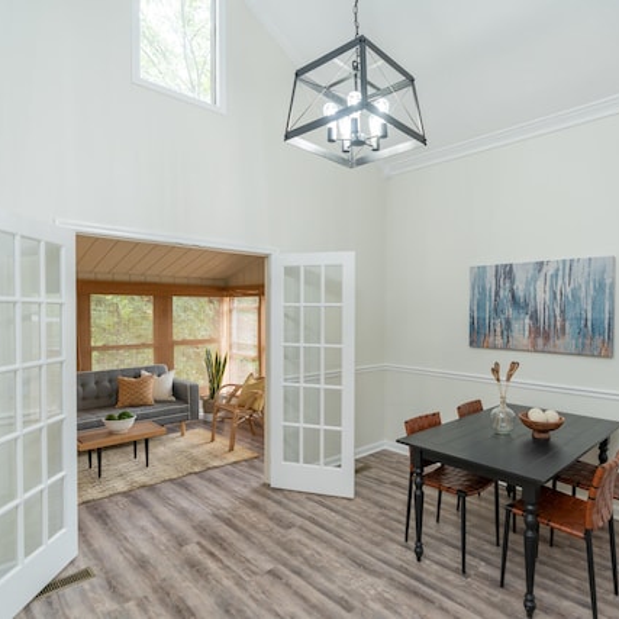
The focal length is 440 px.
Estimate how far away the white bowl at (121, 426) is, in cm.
430.1
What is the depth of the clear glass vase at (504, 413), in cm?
295.3
